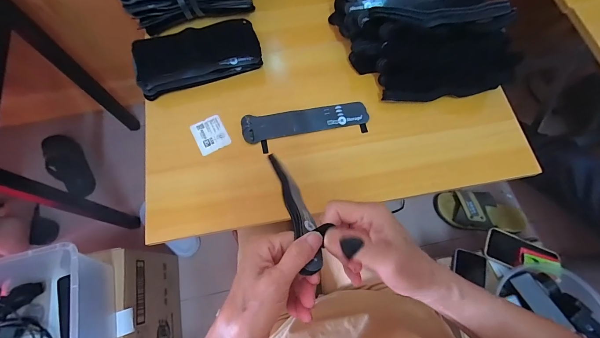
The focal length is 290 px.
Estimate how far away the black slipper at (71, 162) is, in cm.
95.2
